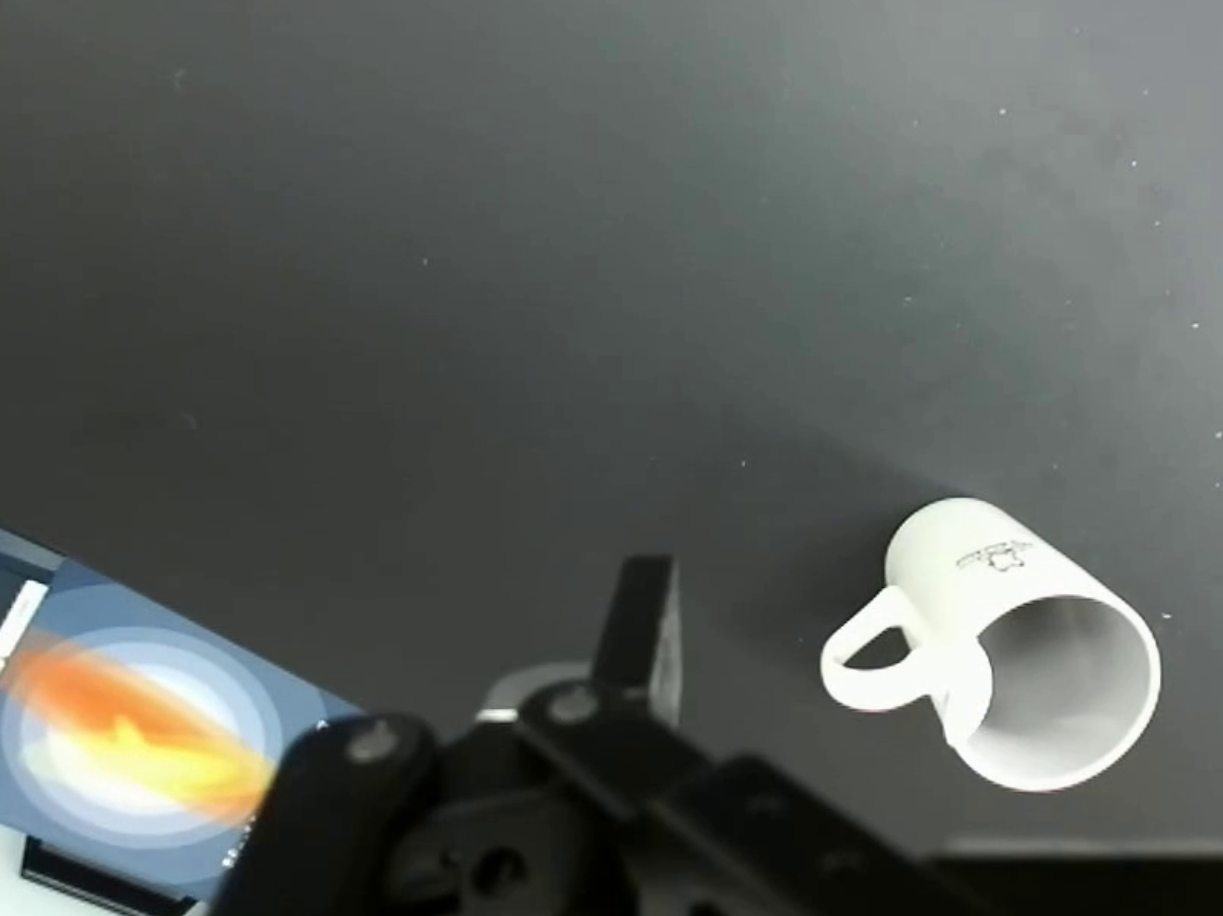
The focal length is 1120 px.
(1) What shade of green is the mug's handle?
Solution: White
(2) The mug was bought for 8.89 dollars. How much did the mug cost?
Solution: 8.89 dollars
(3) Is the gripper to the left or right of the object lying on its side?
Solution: Left
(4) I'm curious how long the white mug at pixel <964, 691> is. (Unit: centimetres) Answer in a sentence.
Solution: The estimated length of the white mug at pixel <964, 691> is 12.4 centimetres.
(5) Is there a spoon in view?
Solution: No, there isn't.
